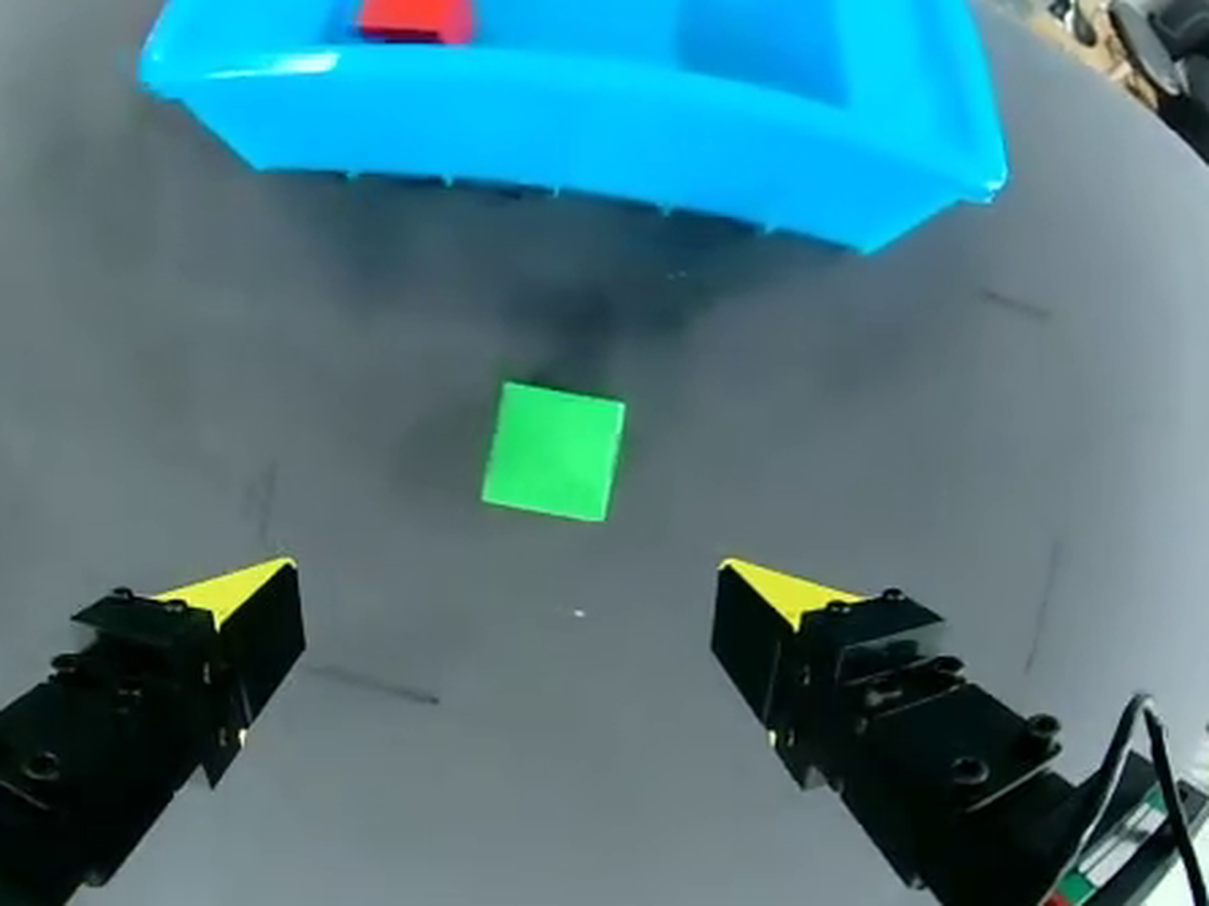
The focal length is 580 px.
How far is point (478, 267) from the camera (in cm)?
17.4
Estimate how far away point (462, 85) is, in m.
0.113
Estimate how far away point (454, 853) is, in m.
0.148
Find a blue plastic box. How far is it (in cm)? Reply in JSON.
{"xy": [586, 145], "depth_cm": 14.0}
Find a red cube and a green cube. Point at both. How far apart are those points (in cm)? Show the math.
Red cube: pixel (416, 4), depth ≈ 15.2 cm
Green cube: pixel (554, 451), depth ≈ 13.8 cm
Difference across the image ≈ 14.2 cm
Depth difference = 15.2 - 13.8 = 1.4 cm
Distance = √(difference across the image² + depth difference²) = √(14.2² + 1.4²) = 14.3 cm
